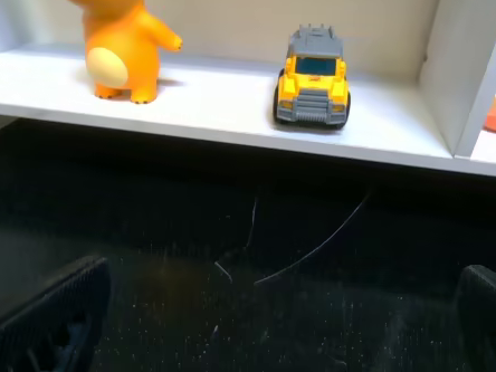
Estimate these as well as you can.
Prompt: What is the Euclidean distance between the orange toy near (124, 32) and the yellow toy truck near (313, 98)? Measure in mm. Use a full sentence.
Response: Between the orange toy near (124, 32) and the yellow toy truck near (313, 98), the distance is 171 mm.

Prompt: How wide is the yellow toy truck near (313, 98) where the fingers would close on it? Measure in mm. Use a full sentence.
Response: Edge to edge, the yellow toy truck near (313, 98) spans 52 mm.

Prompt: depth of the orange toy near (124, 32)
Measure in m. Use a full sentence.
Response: From the viewpoint of this photo, the orange toy near (124, 32) is 0.308 m away.

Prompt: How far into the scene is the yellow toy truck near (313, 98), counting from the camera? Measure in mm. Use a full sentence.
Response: From the viewpoint of this photo, the yellow toy truck near (313, 98) is 284 mm away.

